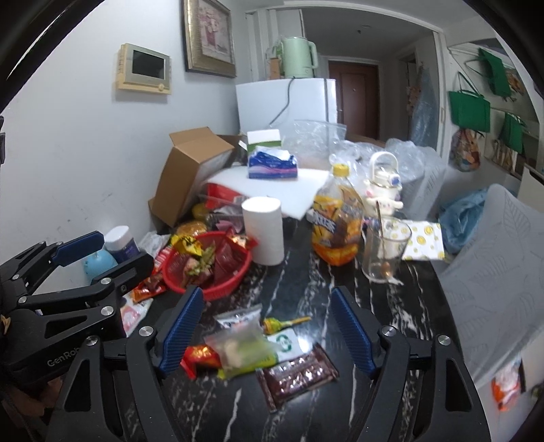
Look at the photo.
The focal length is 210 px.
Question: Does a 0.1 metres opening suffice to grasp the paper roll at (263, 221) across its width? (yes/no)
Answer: Yes

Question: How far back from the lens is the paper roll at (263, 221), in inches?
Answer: 15.0 inches

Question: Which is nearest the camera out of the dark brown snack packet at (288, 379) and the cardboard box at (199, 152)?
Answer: The dark brown snack packet

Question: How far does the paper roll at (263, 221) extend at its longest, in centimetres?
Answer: 14.3 centimetres

